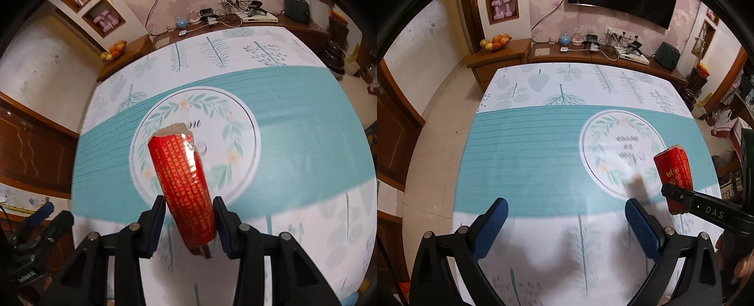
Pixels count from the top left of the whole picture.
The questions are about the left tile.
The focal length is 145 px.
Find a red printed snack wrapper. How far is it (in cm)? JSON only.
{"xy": [184, 186], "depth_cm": 8.5}
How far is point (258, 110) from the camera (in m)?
0.17
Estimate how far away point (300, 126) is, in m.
0.15
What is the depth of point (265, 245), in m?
0.06
